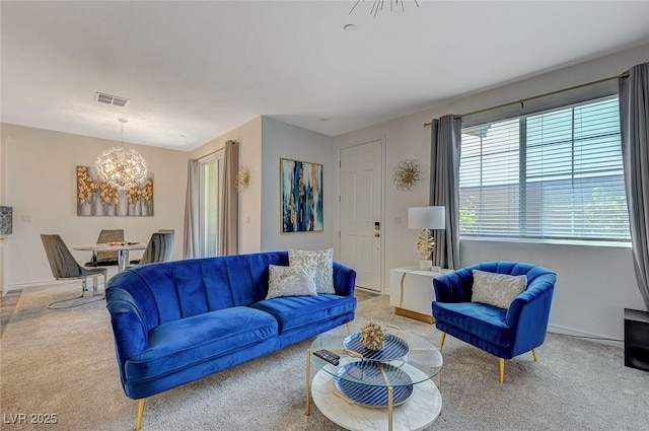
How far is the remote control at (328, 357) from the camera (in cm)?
181.0
